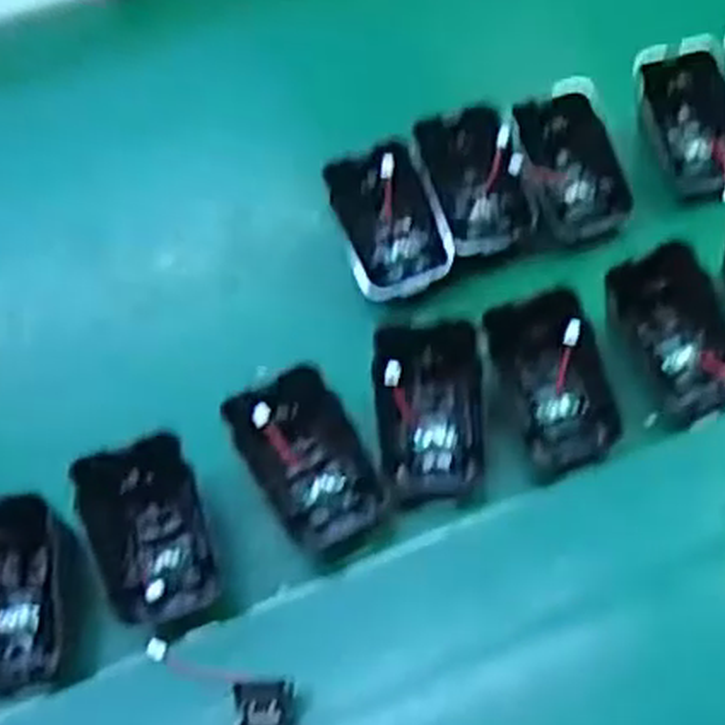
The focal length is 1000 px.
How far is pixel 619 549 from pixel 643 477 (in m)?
0.032

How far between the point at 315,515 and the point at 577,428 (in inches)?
4.43

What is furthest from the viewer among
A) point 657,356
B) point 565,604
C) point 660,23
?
point 660,23

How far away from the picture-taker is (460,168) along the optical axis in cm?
47.6

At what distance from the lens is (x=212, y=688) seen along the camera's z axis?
0.374 meters

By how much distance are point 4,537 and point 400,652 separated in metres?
0.154

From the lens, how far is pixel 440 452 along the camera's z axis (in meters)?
0.407

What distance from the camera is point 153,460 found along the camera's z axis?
15.46 inches

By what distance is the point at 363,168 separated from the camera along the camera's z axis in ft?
1.530

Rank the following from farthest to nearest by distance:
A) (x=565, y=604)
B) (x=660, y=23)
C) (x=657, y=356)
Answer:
(x=660, y=23) → (x=657, y=356) → (x=565, y=604)

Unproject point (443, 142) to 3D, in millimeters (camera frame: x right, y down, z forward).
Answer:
(40, -101, 473)

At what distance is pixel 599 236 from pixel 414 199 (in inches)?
3.56

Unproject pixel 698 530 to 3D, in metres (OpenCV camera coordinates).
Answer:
(0.133, 0.066, 0.376)

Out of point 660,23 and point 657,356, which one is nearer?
point 657,356

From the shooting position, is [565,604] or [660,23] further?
[660,23]

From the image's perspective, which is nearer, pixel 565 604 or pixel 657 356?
pixel 565 604

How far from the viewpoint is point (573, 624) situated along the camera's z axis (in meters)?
0.373

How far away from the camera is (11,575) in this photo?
0.404m

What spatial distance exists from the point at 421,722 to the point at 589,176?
25.8 centimetres

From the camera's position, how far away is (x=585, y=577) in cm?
37.9

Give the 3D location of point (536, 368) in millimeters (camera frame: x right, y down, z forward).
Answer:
(74, 3, 417)

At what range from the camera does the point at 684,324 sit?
1.395 ft

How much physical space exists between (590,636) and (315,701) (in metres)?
0.106
